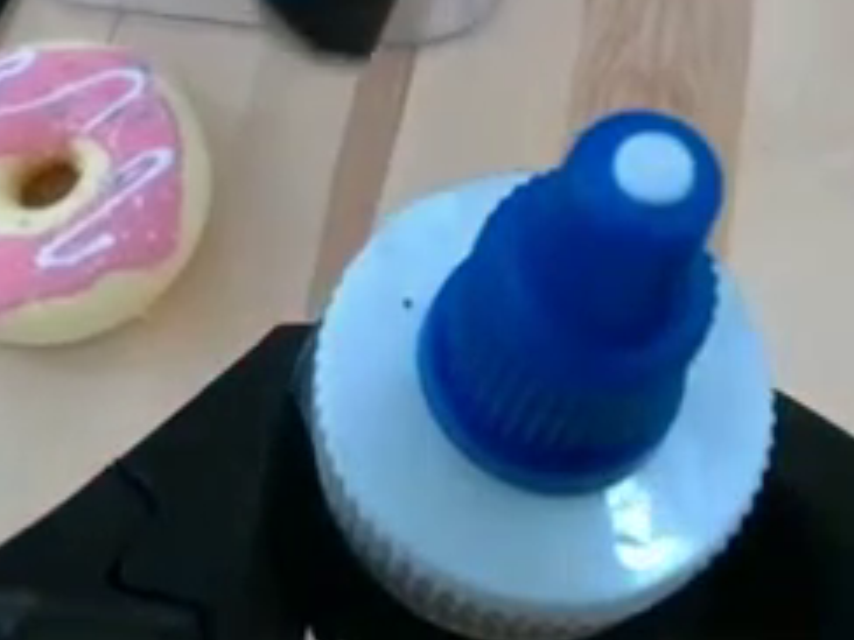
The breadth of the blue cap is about 1.4 centimeters.
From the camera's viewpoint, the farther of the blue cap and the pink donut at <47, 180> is the pink donut.
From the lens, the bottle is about 6.6 centimeters away.
